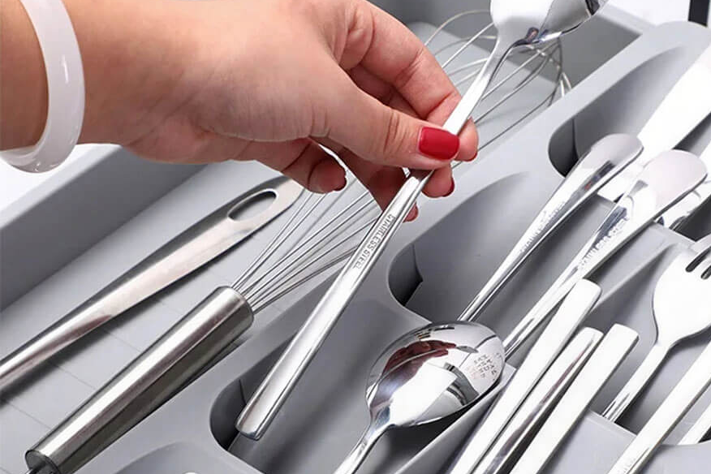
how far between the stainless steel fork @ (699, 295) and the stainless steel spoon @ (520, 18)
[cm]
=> 11.0 cm.
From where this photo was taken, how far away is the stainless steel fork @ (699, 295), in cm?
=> 62.0 cm.
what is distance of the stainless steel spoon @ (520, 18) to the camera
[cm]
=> 65.2 cm.
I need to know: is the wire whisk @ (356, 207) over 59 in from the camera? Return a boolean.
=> False
